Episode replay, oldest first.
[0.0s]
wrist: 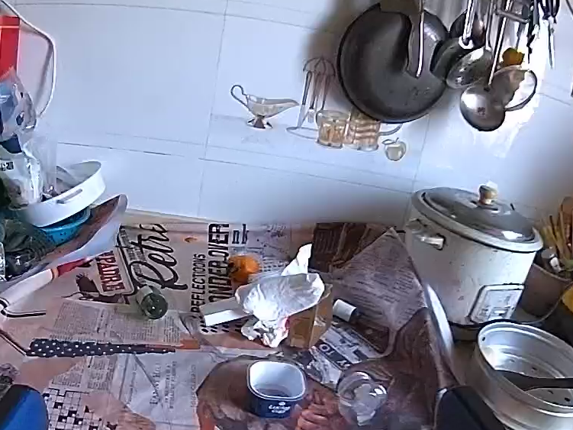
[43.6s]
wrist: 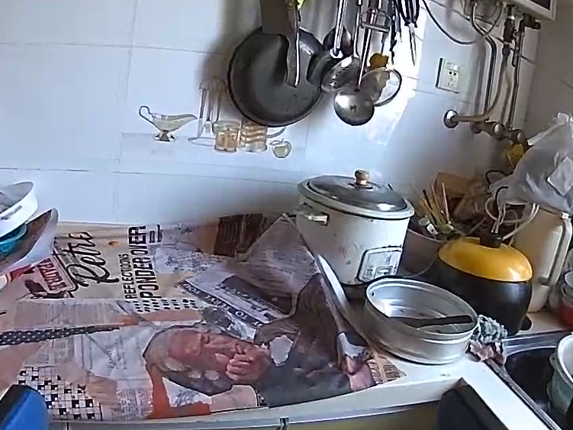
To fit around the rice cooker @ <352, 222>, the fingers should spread 22.7 cm.
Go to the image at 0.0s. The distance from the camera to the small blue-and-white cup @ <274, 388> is 56.9 cm.
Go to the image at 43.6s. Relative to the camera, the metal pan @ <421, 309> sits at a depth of 94.2 cm.
